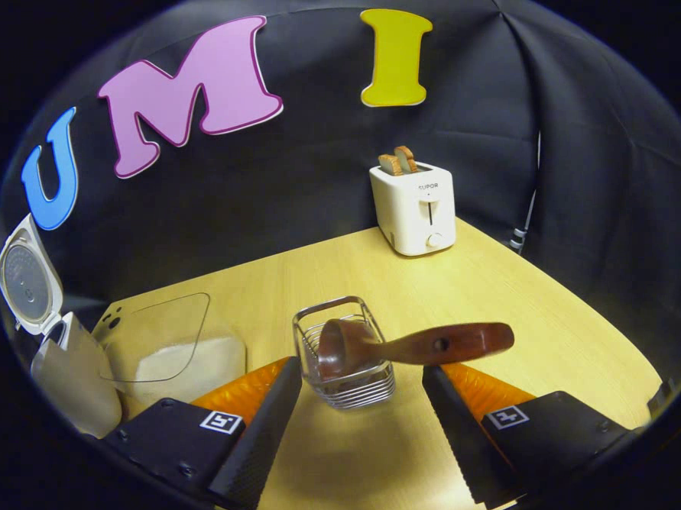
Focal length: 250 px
Of the two, the point at (225, 410) and the point at (455, 138), the farther is the point at (455, 138).
Of the two, the point at (518, 172) and the point at (167, 178), the farther is the point at (518, 172).
The picture puts the point at (316, 155) at a depth of 47 centimetres.
